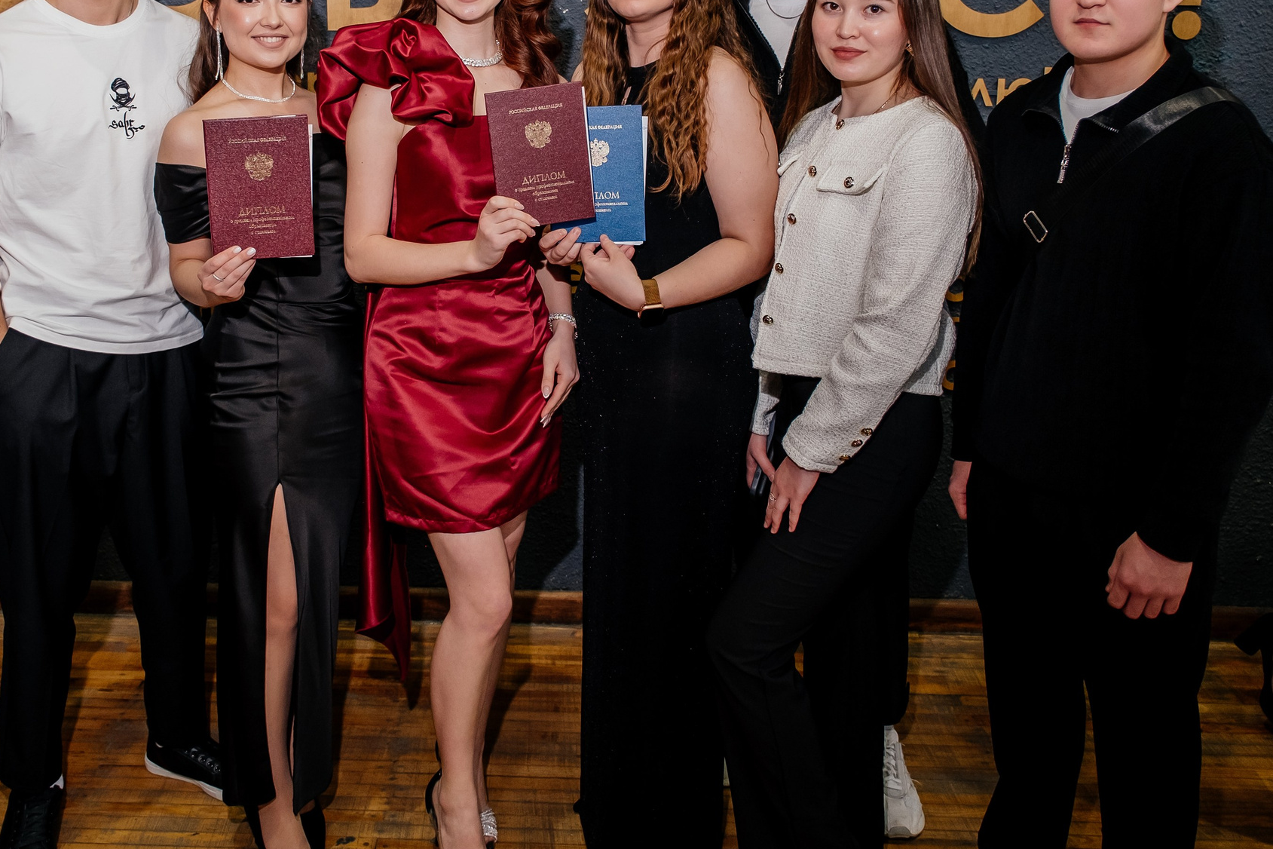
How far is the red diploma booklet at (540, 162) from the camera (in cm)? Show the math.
Edges: (533, 87), (549, 225)
Actual size ≈ 21.5 cm
Apparent size = √((549 − 533)² + (225 − 87)²) = 139 px
Focal length ≈ 1450 px
Distance = focal length × actual size ÷ apparent size = 1450 × 21.5 ÷ 139 = 224.3 cm
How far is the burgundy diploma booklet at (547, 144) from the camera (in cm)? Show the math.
Edges: (533, 87), (549, 224)
Actual size ≈ 21.4 cm
Apparent size = √((549 − 533)² + (224 − 87)²) = 138 px
Distance = focal length × actual size ÷ apparent size = 1450 × 21.4 ÷ 138 = 224.9 cm
